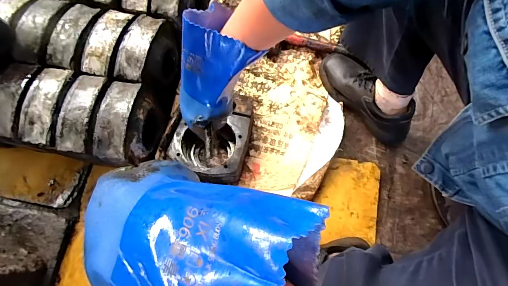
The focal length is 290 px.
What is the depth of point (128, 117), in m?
0.582
